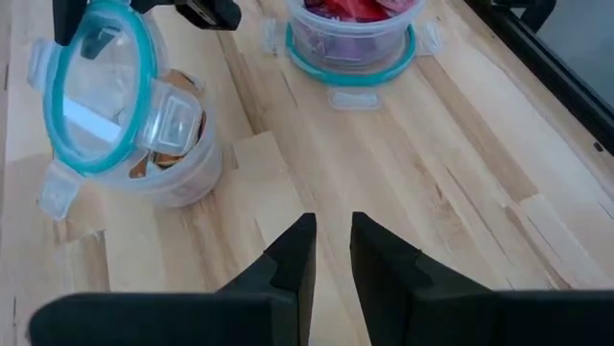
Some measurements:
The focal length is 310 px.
What's farther from the viewpoint: the lid at (97, 91) or the surface at (28, 21)? -> surface at (28, 21)
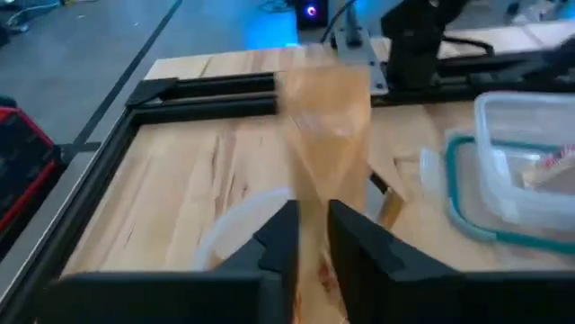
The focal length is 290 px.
What's farther from the viewpoint: the surface at (232, 217) or the surface at (89, 102)? -> surface at (89, 102)
